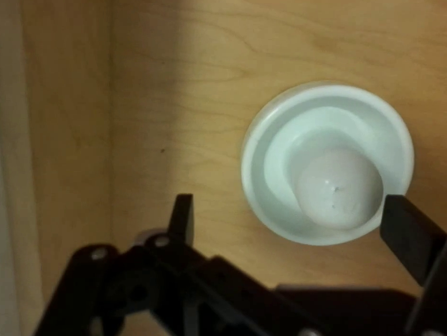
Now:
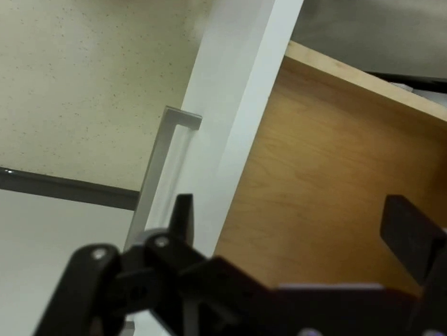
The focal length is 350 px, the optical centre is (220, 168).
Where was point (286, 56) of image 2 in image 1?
out of view
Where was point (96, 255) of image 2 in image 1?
on the gripper
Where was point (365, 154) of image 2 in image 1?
out of view
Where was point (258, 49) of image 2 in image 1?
out of view
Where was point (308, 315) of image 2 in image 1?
on the gripper
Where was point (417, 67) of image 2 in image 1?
out of view
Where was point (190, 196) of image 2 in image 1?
on the gripper
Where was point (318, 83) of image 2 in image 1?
out of view
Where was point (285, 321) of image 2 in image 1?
on the gripper
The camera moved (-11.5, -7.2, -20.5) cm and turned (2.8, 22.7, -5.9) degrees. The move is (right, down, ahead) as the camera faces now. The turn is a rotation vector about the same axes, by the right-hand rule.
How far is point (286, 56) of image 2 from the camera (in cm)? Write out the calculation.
Same point in image 1: out of view, so can't triangulate
Depth by eye ≈ 27.0 cm
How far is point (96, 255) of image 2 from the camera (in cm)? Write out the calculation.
Same point in image 1: it moves with the camera, so can't triangulate
Depth by eye ≈ 10.4 cm
